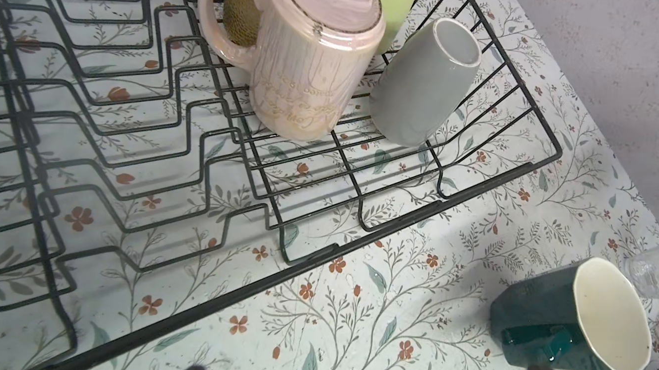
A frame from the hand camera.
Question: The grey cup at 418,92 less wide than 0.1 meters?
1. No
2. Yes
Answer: 2

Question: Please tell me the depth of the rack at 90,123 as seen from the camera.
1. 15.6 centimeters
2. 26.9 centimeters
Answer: 2

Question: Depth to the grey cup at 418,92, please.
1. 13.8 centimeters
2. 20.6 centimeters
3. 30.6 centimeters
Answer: 3

